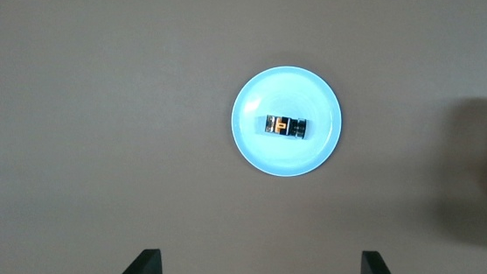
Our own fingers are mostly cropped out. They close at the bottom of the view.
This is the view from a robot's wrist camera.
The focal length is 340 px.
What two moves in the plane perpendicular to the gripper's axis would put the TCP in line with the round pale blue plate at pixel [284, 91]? 1.3 centimetres right, 11.0 centimetres up
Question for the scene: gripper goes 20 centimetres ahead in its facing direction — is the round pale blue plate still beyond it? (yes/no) Yes
